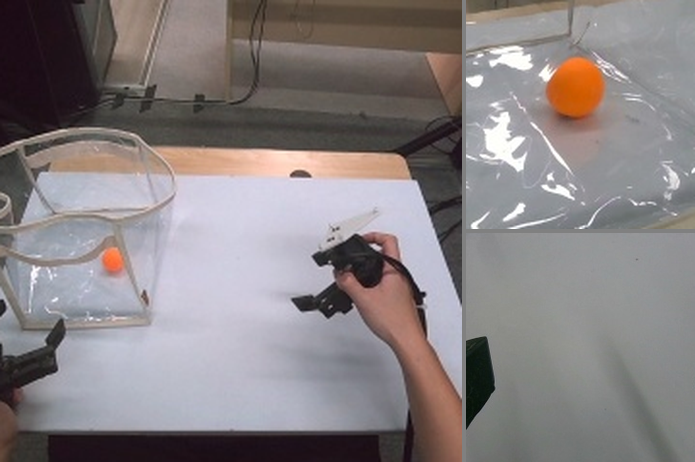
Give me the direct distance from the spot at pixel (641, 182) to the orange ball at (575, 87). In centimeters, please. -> 7.4
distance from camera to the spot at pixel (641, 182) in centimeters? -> 21.9
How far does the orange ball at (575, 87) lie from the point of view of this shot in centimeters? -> 25.1
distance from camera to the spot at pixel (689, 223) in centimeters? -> 18.7
